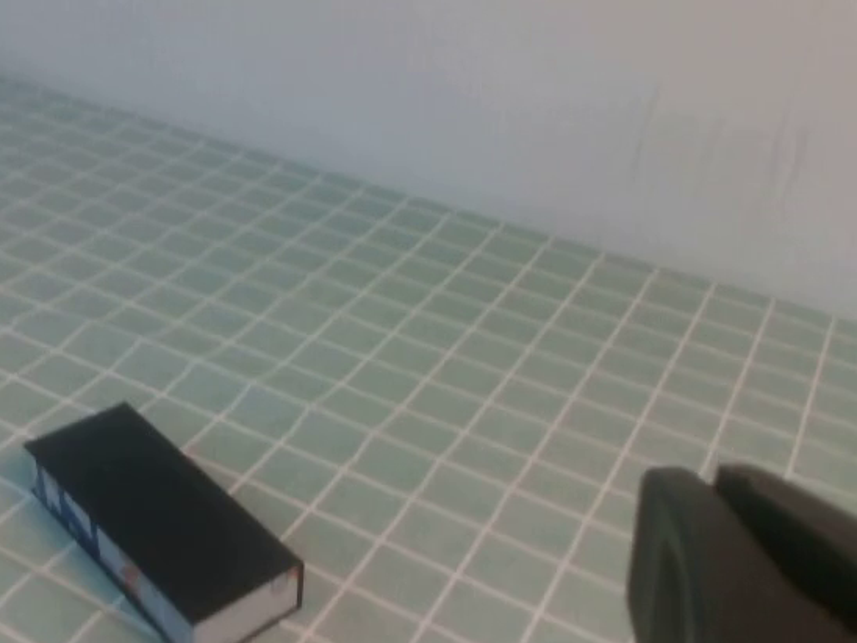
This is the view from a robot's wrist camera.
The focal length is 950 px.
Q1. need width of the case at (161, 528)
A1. 2.9 inches

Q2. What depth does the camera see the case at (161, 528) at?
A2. 20.1 inches

